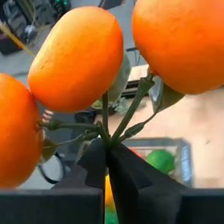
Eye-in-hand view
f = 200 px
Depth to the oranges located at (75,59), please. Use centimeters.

About 8.4 centimeters.

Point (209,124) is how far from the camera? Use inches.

About 22.2 inches.

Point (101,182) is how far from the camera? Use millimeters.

About 63 millimeters.

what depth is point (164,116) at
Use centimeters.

About 62.9 centimeters.

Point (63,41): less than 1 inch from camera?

No.

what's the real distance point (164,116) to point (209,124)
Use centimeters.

About 12.1 centimeters.

